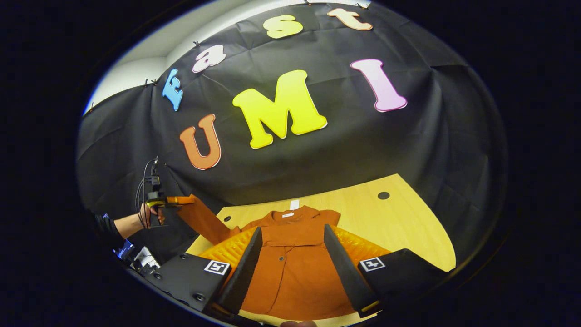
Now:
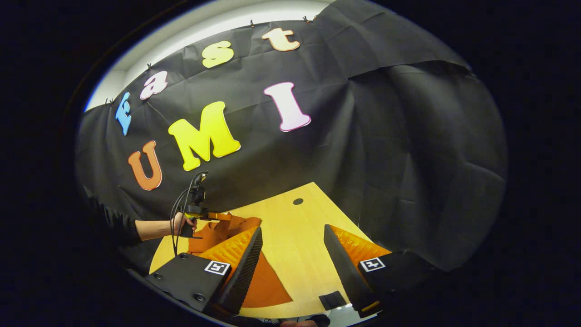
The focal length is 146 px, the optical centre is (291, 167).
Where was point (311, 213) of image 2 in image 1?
[399, 211]
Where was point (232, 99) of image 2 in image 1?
[314, 69]
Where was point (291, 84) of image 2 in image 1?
[379, 62]
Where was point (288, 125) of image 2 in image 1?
[384, 104]
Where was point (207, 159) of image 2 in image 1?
[282, 136]
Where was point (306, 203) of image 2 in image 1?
[392, 198]
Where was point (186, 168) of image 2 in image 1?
[253, 145]
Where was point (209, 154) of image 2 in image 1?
[285, 130]
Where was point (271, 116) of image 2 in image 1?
[363, 92]
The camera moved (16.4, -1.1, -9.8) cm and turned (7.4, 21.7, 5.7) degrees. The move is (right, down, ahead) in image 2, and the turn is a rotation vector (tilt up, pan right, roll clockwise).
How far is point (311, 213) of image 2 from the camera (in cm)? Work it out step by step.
Same point in image 1: (399, 211)
Lens distortion: too large to triangulate
Depth ≈ 59.4 cm
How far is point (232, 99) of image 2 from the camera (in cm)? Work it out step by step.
Same point in image 1: (314, 69)
Lens distortion: too large to triangulate
Depth ≈ 64.9 cm
